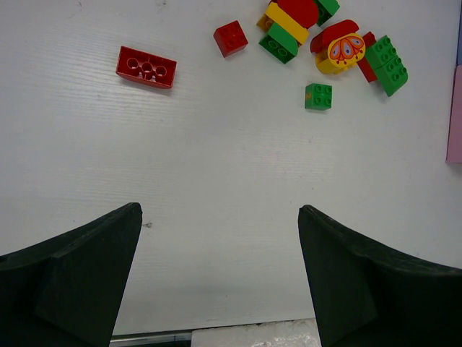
If the left and right halves of the photo were swapped, would the square four-studded green brick near (318, 94) end up in the left half? Answer: yes
If paint floods the photo upward from the bottom, does the square four-studded green brick near (318, 94) stay clear of it longer than the green double brick near (278, 41)? Answer: no
Of the left or right border of the picture, which does the square four-studded green brick near (318, 94) sit away from? Answer: left
